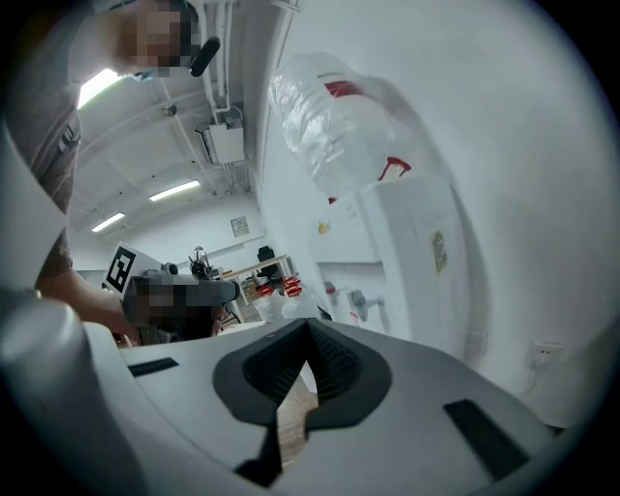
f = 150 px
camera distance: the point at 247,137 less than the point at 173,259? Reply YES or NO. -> YES
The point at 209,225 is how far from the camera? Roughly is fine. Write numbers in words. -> three hundred seventy-five centimetres
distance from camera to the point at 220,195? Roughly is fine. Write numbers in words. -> three hundred seventy-four centimetres
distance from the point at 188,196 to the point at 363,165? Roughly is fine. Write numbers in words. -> four hundred seventy-seven centimetres
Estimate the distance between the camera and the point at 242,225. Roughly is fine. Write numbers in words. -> four hundred eight centimetres
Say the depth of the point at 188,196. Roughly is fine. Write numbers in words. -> three hundred twenty-nine centimetres
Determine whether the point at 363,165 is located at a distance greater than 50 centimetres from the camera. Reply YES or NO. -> NO
